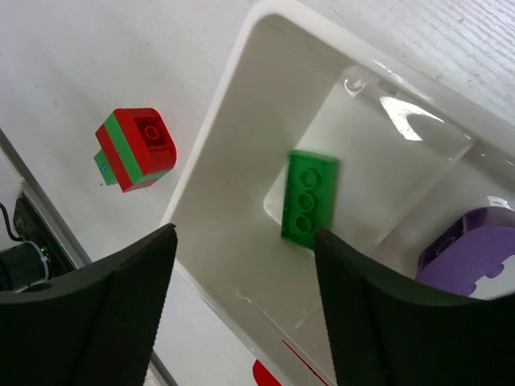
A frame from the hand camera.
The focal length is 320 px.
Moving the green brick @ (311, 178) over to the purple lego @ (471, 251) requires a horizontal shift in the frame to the right.
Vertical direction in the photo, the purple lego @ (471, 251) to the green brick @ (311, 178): up.
